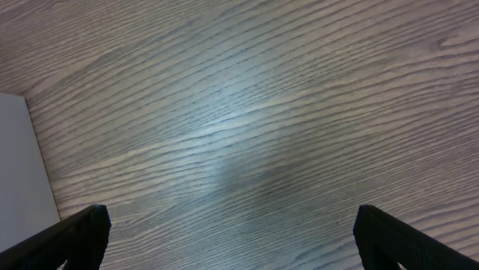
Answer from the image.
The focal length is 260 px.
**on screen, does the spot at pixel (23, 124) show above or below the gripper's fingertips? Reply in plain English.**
The spot at pixel (23, 124) appears above the gripper's fingertips in the picture.

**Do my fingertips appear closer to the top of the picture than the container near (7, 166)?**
No.

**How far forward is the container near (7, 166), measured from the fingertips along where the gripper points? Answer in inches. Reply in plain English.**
The approach-axis offset between the TCP and the container near (7, 166) is 5.6 inches.

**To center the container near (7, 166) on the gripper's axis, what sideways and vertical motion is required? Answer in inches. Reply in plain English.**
The in-plane displacement from the gripper axis to the container near (7, 166) amounts to 8.7 inches left and 2.8 inches down.

